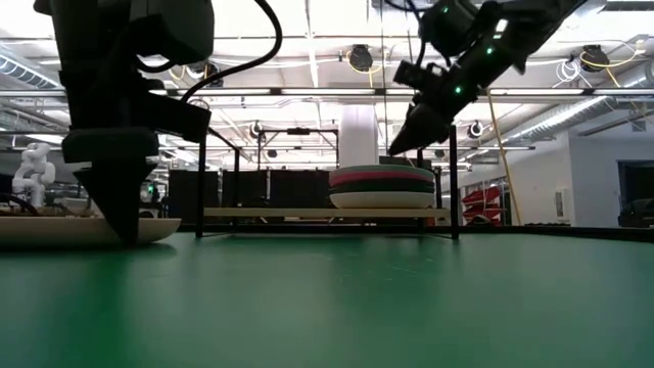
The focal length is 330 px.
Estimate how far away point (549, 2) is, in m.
0.41
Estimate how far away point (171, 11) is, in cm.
23.1
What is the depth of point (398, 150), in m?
0.52
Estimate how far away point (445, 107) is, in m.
0.47
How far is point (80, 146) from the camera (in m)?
0.21
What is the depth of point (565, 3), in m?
0.41
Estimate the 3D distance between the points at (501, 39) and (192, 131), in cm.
39.7
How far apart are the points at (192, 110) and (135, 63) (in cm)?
5.9
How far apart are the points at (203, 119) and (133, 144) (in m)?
0.10
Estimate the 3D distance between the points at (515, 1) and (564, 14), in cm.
6.1
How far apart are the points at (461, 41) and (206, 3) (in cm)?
34.0
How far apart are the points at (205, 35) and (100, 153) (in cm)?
12.0
